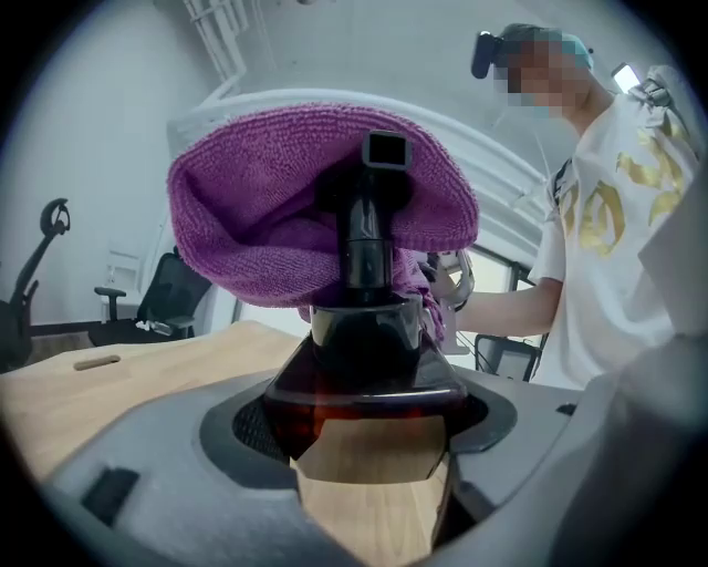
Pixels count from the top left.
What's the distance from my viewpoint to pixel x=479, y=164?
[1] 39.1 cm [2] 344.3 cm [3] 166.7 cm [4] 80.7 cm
[4] 80.7 cm
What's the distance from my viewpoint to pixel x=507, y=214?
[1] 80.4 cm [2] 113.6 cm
[2] 113.6 cm
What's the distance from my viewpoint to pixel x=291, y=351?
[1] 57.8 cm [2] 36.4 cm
[1] 57.8 cm
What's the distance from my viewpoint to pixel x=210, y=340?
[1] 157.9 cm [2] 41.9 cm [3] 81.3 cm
[2] 41.9 cm
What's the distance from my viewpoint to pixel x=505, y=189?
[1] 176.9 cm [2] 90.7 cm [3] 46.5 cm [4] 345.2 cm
[2] 90.7 cm
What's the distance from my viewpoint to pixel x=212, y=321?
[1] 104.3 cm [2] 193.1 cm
[1] 104.3 cm
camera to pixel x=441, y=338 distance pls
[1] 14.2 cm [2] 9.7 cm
[1] 14.2 cm
